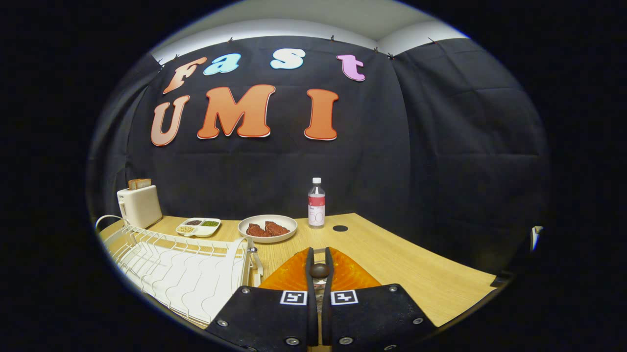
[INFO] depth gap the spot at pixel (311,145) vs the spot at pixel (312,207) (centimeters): 18.1
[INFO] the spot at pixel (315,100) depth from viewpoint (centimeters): 69.3
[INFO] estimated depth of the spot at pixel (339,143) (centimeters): 74.6
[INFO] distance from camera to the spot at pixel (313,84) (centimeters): 68.1
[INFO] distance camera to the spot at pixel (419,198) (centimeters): 76.0
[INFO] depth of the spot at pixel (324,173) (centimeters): 73.9
